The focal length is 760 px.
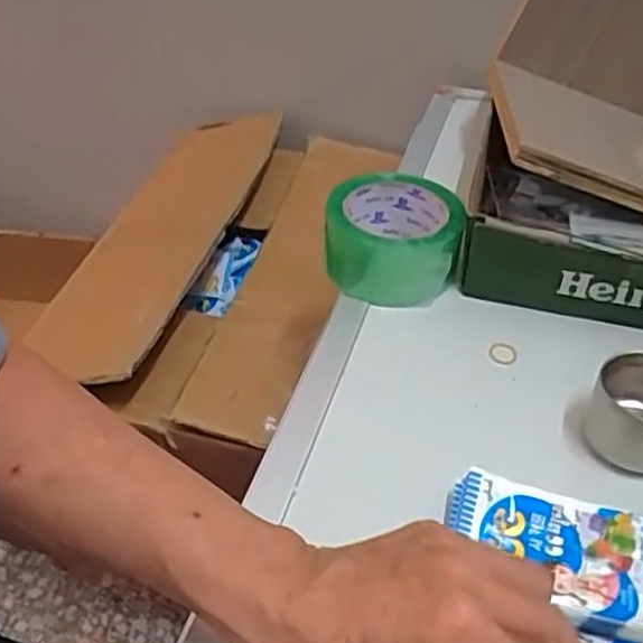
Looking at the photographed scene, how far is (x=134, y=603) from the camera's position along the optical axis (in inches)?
43.25

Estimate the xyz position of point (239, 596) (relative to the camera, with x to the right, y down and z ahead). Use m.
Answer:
(-0.035, 0.117, 0.319)

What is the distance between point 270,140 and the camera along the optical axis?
1.012 metres

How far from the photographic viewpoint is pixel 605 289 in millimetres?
547

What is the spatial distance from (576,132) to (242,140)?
47.3 cm

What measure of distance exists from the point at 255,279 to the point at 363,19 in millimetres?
351

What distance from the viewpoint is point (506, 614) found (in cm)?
30.9

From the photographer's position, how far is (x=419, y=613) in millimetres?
293

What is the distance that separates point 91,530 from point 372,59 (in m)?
0.760

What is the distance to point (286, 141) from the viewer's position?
1.001m

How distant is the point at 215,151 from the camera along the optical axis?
3.444 ft

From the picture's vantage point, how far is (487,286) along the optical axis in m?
0.580

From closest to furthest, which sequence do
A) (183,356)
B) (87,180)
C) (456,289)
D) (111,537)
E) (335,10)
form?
(111,537) → (456,289) → (183,356) → (335,10) → (87,180)

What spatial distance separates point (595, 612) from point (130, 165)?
0.927m

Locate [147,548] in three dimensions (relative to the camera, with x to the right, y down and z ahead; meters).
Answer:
(-0.078, 0.101, 0.333)

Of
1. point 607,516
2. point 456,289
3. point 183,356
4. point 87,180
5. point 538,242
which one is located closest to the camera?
point 607,516

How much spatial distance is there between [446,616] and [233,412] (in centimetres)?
38.7

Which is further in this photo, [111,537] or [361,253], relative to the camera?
[361,253]

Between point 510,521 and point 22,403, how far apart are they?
26.7 centimetres

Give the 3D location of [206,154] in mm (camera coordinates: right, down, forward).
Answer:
(-162, -236, 1061)

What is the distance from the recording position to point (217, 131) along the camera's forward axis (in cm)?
103.9

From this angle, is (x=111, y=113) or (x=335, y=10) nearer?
(x=335, y=10)

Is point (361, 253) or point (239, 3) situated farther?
point (239, 3)
